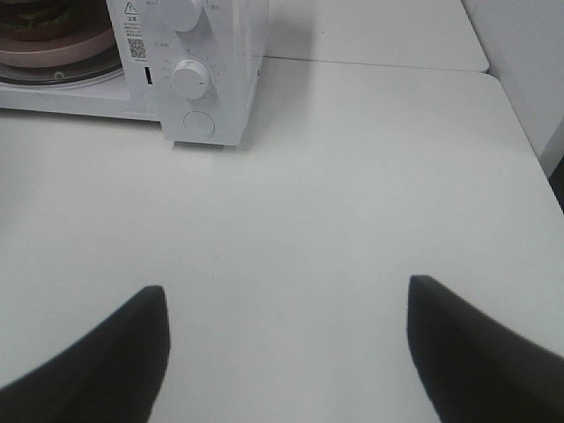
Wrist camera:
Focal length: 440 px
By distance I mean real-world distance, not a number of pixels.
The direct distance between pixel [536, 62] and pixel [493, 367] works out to 606 mm.
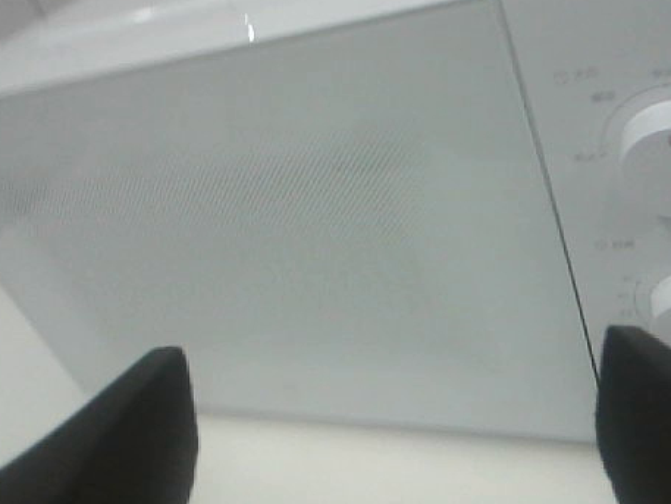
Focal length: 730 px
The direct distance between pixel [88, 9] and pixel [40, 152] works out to 158 mm.
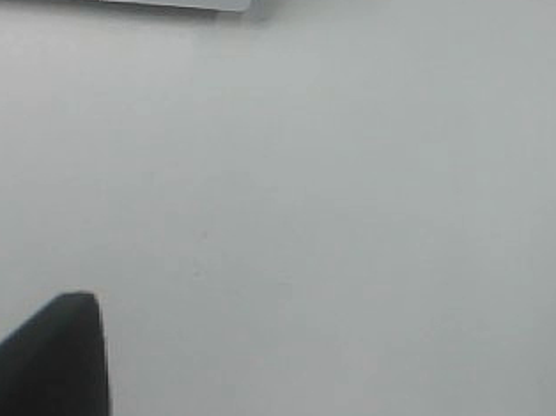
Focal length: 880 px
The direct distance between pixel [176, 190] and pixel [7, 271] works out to 87 mm.
